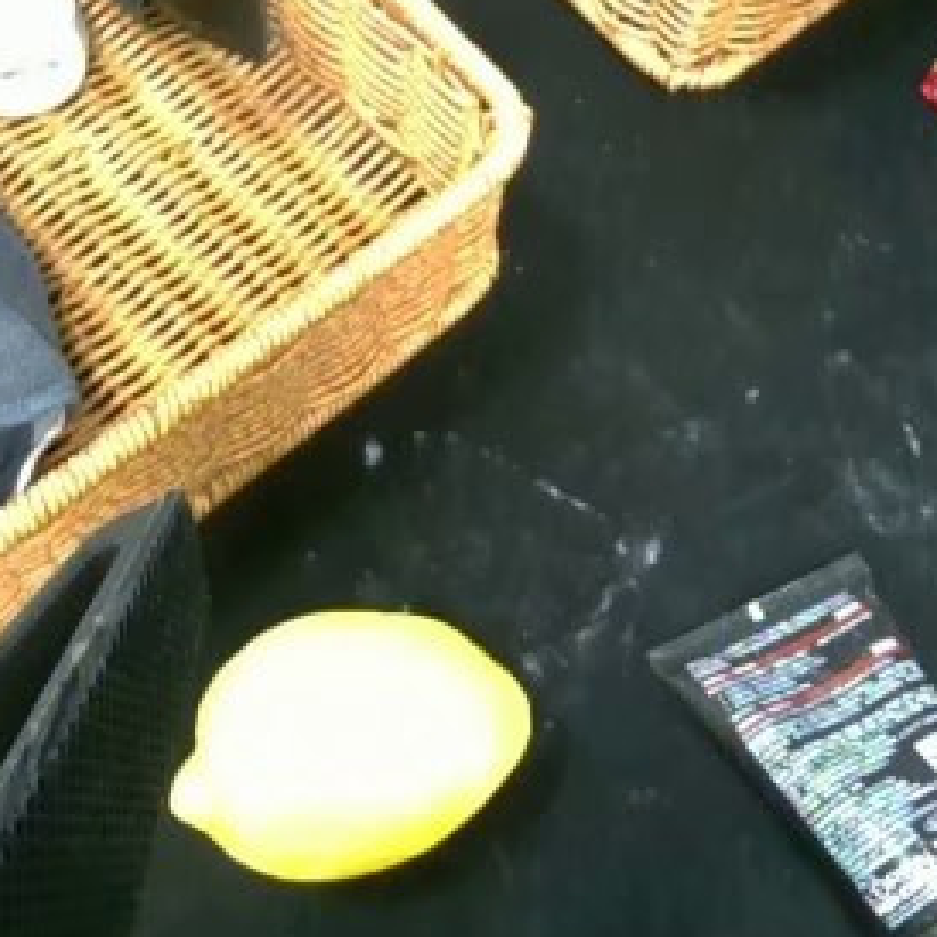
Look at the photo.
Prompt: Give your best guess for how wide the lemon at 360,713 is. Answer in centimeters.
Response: 6.6 centimeters

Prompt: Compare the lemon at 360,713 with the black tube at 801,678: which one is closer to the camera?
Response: The lemon

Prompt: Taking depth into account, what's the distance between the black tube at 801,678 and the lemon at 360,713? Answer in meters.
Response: 0.132 meters

